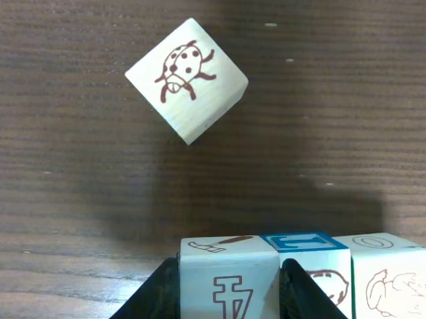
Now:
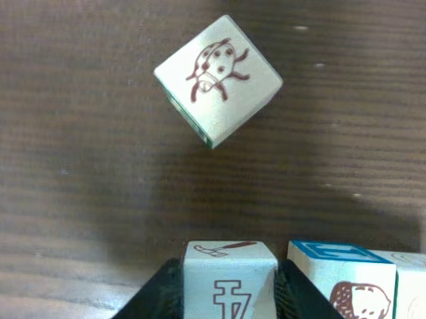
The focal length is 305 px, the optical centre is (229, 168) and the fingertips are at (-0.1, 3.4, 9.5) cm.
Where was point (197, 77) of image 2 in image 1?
[166, 79]
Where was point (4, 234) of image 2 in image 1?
out of view
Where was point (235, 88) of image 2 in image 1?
[203, 87]
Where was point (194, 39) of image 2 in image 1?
[162, 42]
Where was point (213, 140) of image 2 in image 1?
[184, 138]
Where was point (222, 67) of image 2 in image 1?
[189, 68]
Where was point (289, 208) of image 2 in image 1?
[265, 199]
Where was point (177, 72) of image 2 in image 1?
[146, 74]
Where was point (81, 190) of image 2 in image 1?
[65, 189]
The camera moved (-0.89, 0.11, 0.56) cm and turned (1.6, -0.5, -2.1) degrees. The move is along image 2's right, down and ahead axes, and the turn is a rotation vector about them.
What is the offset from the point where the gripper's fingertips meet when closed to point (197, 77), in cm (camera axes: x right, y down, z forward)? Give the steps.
Same point in image 1: (166, 79)
Lens distortion: small
Without the rotation = (166, 79) rotated by (-1.6, 0.5, 2.1) degrees = (172, 86)
Parallax in x = 172 - 197 = -25 px
Pixels from centre = 172 - 229 = -57 px
Depth = (focal length * move right - pixels from centre * move ahead) / parallax = (305 * (-0.89) - (-57) * 0.56) / (-25) = (-271.45 - (-31.92)) / (-25) = -239.53 / (-25) = 9.6 cm
Right of the camera = (x - centre x) * depth / focal length = (197 - 229) * 9.6 / 305 = -1.0 cm
Down from the camera = (y - centre y) * depth / focal length = (77 - 168) * 9.6 / 305 = -2.9 cm
Offset = (right, down, depth) - fingertips = (-1.0, -2.9, 9.6) - (-0.1, 3.4, 9.5) = (-0.9, -6.3, 0.1) cm
If I closed now, would that point be between the fingertips? no
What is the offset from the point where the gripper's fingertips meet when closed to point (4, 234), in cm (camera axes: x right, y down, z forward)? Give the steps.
Same point in image 1: out of view, so can't triangulate
Depth by eye ≈ 11.9 cm
Right of the camera = (x - centre x) * depth / focal length = (4 - 229) * 11.9 / 305 = -8.8 cm
Down from the camera = (y - centre y) * depth / focal length = (234 - 168) * 11.9 / 305 = 2.6 cm
Offset = (right, down, depth) - fingertips = (-8.8, 2.6, 11.9) - (-0.1, 3.4, 9.5) = (-8.7, -0.8, 2.4) cm
If I closed now, would that point be between the fingertips? no
